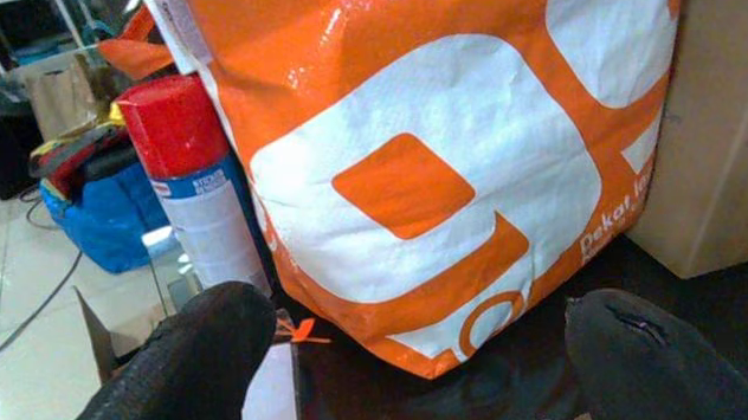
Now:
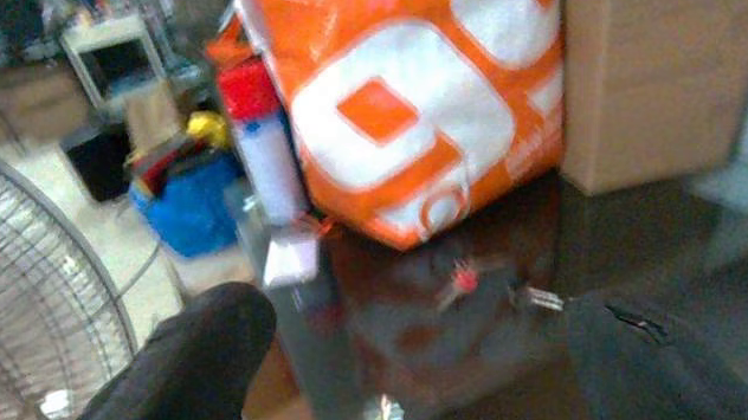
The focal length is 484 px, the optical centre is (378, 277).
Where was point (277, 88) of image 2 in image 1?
[225, 125]
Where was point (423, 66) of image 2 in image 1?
[486, 112]
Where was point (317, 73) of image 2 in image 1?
[301, 119]
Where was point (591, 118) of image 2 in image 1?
[705, 179]
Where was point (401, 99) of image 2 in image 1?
[446, 169]
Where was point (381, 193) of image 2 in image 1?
[402, 308]
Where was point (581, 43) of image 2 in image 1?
[709, 66]
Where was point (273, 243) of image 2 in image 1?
hidden
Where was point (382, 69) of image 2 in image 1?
[419, 120]
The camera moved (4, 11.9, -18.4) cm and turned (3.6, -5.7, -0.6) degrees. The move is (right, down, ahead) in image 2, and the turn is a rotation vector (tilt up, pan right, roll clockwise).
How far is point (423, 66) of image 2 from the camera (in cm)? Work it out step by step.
Match in image 1: (486, 112)
Lens distortion: small
Corrected for the turn = (486, 112) rotated by (-3.6, 5.7, 0.6) degrees = (537, 143)
Shift in x = 537 - 423 = 114 px
Pixels from centre = 537 - 378 = 159 px
Depth = (focal length × move right - pixels from centre × move ahead) / shift = (484 × 4 - 159 × (-18.4)) / 114 = (1936 - (-2925.6)) / 114 = 4861.6 / 114 = 42.6 cm
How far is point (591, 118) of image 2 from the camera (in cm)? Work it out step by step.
Match in image 1: (705, 179)
Lens distortion: small
Corrected for the turn = (705, 179) rotated by (-3.6, 5.7, 0.6) degrees = (777, 208)
Shift in x = 777 - 591 = 186 px
Pixels from centre = 777 - 378 = 399 px
Depth = (focal length × move right - pixels from centre × move ahead) / shift = (484 × 4 - 399 × (-18.4)) / 186 = (1936 - (-7341.6)) / 186 = 9277.6 / 186 = 49.9 cm
